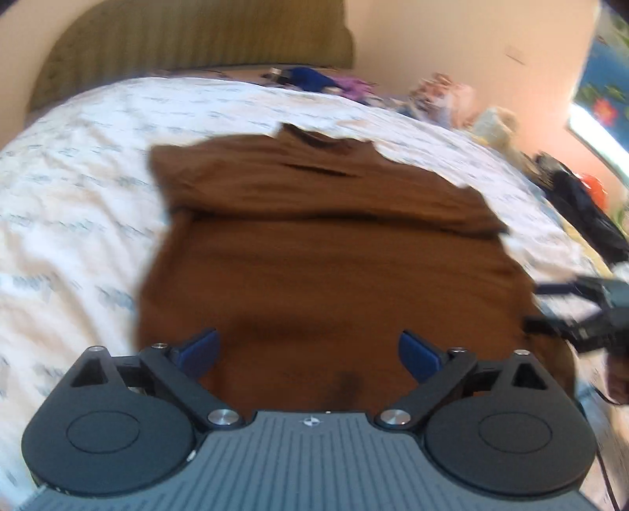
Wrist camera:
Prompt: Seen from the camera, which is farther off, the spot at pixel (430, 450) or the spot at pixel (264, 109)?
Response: the spot at pixel (264, 109)

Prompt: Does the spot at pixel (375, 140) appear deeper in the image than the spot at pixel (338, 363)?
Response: yes

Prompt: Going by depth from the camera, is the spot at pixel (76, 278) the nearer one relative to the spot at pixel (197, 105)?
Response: yes

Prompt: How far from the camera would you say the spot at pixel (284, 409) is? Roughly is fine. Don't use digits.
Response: fifteen centimetres

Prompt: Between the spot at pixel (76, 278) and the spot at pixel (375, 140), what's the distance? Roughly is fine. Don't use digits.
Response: fifty-one centimetres

